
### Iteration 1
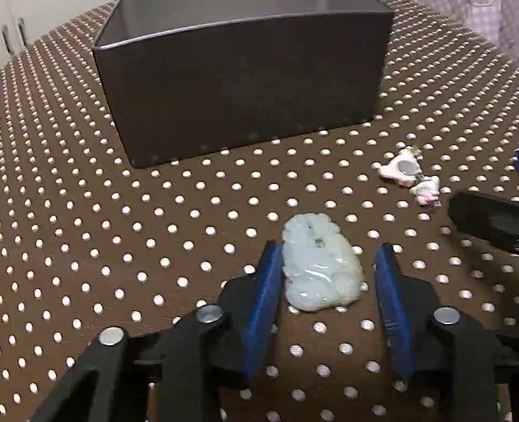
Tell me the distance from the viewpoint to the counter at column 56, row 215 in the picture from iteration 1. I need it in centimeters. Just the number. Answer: 14.6
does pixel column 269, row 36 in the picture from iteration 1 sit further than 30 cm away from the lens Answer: no

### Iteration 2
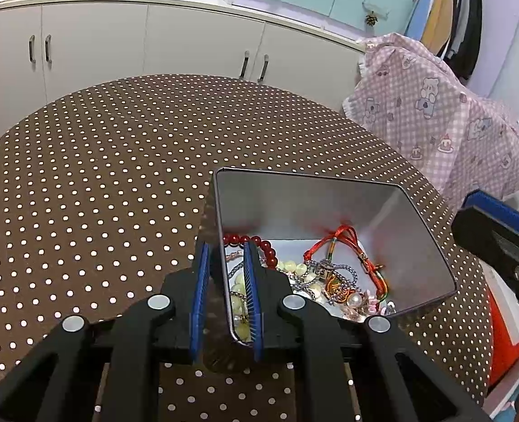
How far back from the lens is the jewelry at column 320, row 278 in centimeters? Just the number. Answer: 19.2
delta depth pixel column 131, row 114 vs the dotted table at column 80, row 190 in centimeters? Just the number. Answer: 8.4
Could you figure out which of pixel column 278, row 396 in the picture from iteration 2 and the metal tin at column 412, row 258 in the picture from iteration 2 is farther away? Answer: metal tin at column 412, row 258 in the picture from iteration 2

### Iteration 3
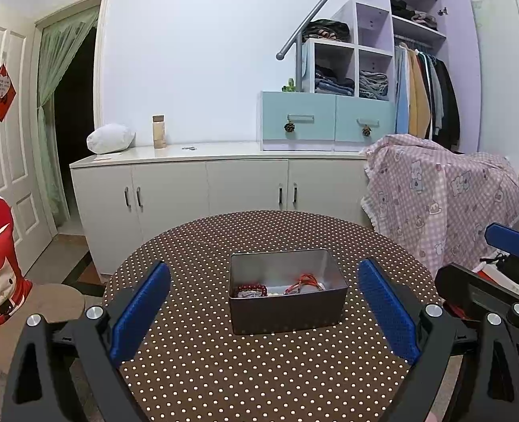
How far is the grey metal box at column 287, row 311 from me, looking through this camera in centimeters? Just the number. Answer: 27.1
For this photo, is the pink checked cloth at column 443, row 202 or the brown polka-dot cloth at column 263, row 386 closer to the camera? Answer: brown polka-dot cloth
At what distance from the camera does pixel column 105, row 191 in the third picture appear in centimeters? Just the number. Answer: 106.7
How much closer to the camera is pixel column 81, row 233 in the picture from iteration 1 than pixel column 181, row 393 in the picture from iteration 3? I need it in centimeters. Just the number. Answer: 5.6
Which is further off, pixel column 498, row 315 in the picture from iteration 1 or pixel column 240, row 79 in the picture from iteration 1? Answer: pixel column 240, row 79 in the picture from iteration 1
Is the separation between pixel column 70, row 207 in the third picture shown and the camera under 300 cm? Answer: yes
